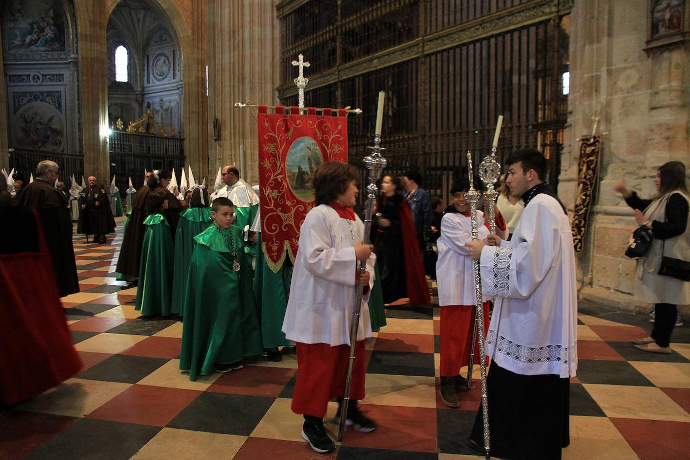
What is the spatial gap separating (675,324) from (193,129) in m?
22.6

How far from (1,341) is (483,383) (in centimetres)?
276

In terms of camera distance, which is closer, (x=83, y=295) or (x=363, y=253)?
(x=363, y=253)

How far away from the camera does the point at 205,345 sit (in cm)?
359

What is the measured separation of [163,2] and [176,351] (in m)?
23.2

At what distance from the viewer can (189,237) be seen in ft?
16.9

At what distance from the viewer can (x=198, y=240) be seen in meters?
3.61

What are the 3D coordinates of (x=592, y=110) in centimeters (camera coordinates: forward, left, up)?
(542, -271, 131)

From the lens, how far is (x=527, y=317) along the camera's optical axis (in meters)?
2.13

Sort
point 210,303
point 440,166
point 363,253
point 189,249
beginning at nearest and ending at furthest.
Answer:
point 363,253 → point 210,303 → point 189,249 → point 440,166

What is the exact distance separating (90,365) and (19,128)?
848 inches

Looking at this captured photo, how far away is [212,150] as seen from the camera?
14.6 metres

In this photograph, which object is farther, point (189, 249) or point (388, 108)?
point (388, 108)

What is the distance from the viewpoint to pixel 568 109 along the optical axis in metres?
5.87

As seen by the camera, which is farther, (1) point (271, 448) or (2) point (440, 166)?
(2) point (440, 166)

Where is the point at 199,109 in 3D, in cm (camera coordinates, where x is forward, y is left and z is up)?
(2339, 690, 572)

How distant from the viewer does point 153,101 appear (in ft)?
88.4

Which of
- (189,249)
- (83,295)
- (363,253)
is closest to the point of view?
(363,253)

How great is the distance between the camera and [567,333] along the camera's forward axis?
211 cm

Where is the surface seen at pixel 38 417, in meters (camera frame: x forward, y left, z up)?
(2.93, 1.82, -1.11)

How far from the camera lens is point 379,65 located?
8680 mm

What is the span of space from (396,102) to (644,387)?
20.3 feet

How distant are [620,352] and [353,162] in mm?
6348
